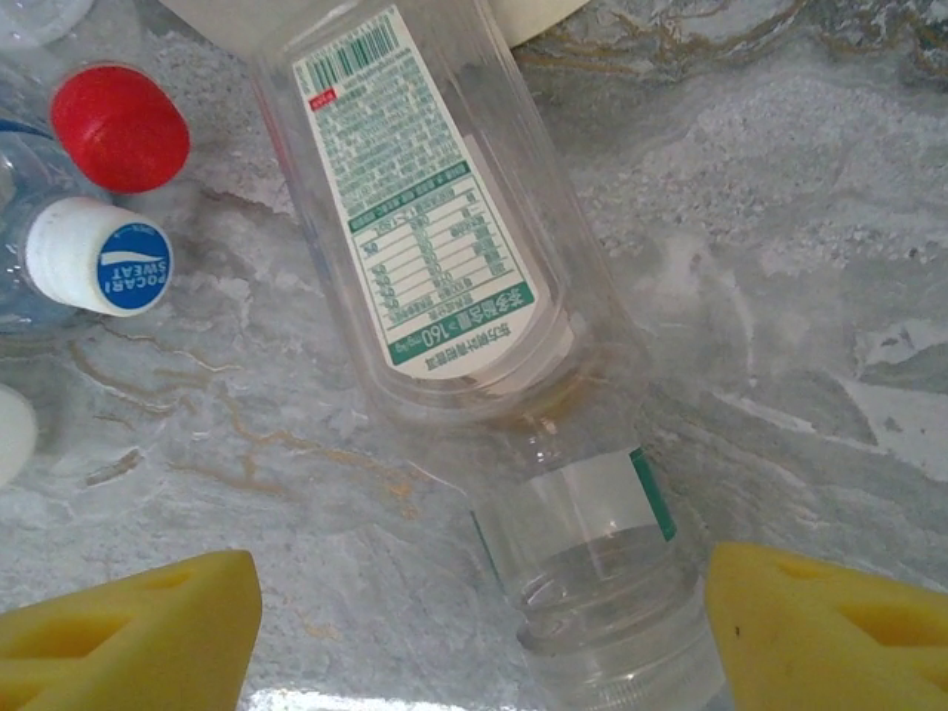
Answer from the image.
1. Which is horizontally closer to the right edge of the image, the white cap located at (x=97, y=254) or the white label located at (x=445, y=222)?
the white label
2. In a 180-degree rotated copy of this photo, is the gripper to the right of the red cap located at (x=119, y=126)?
no
3. If someone pokes the right side of the red cap located at (x=119, y=126) from the camera's perspective, does it slide farther or closer with respect to the white label located at (x=445, y=222)?
farther
4. If this photo were flipped top-to-bottom, on which side would the white cap located at (x=97, y=254) appear, left or right?
left
